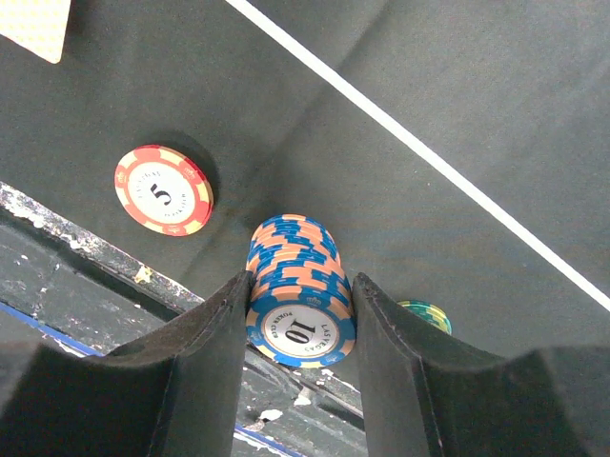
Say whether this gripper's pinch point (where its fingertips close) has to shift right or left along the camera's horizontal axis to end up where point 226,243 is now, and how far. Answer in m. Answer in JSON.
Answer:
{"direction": "left", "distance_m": 0.036}

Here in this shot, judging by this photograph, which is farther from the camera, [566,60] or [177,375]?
[566,60]

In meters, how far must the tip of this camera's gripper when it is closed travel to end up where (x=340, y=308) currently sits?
0.03

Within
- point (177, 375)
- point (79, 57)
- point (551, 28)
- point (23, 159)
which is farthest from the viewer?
point (23, 159)

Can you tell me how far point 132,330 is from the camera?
234mm

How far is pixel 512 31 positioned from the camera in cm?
11.7

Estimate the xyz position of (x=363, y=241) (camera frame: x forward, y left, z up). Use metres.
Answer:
(0.168, -0.026, -0.004)

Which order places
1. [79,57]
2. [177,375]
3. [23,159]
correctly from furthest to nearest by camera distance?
[23,159] → [79,57] → [177,375]

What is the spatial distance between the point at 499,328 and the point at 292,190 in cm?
12.7

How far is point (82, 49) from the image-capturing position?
13.7cm

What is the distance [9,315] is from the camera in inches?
9.23

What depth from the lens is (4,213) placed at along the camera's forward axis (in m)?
0.20

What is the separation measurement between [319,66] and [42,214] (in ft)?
0.58

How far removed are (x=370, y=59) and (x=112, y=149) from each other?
0.366ft

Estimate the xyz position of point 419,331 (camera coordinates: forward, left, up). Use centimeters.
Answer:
(8.7, -2.7, -2.3)

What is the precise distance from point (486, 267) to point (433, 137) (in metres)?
0.07

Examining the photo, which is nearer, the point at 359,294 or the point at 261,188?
the point at 359,294

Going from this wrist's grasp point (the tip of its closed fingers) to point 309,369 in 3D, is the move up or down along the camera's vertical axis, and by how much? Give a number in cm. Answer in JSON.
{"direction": "down", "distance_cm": 6.6}

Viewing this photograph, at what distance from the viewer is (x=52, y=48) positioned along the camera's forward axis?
4.69 inches

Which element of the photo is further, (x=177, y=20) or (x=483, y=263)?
(x=483, y=263)

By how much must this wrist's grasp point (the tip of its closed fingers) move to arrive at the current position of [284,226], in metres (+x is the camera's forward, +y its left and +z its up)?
(0.008, 0.007, 0.022)

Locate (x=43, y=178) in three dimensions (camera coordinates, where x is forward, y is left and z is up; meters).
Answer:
(0.171, 0.121, 0.025)

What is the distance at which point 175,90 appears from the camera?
0.14m

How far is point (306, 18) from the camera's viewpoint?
0.402 feet

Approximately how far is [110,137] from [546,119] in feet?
0.55

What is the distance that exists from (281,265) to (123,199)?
7.5 cm

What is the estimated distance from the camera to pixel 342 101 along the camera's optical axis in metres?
0.14
